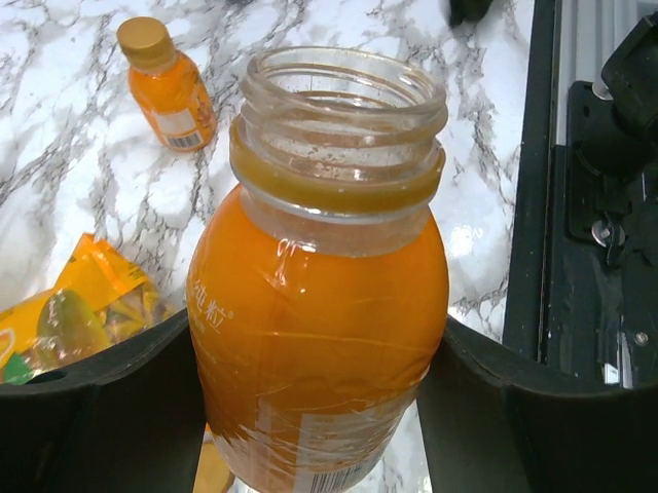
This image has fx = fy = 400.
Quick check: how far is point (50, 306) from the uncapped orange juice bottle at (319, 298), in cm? 27.6 cm
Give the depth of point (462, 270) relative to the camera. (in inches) 14.4 in
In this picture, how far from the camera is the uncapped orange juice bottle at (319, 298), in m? 0.079 m
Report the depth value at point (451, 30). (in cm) 48.8 cm
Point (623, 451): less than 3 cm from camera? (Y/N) N
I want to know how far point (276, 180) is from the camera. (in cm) 7.4 cm
